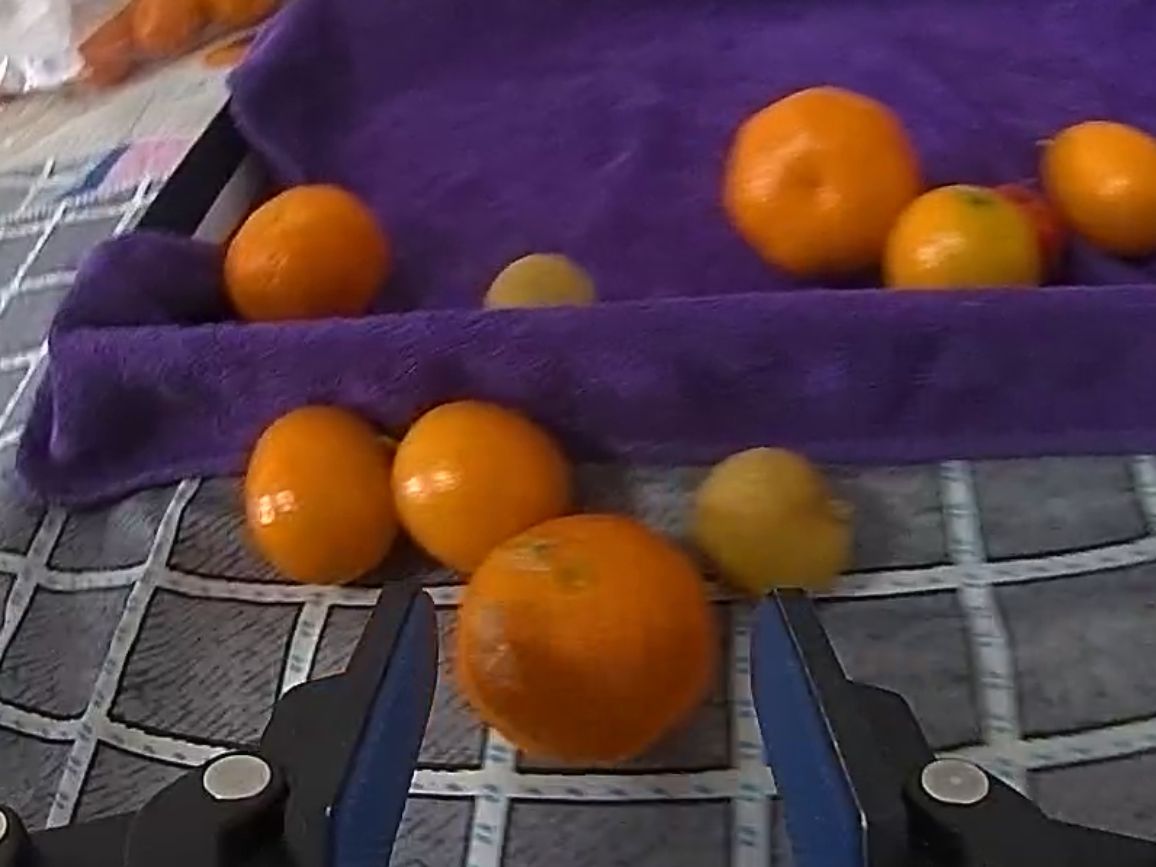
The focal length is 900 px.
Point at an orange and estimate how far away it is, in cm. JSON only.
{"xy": [585, 633], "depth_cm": 12.5}
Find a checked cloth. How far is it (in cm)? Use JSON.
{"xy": [1081, 700], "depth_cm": 12.8}
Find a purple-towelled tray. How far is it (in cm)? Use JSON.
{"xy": [719, 382], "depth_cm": 16.0}
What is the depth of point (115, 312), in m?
0.192
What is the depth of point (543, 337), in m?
0.162
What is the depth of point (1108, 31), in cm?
25.1
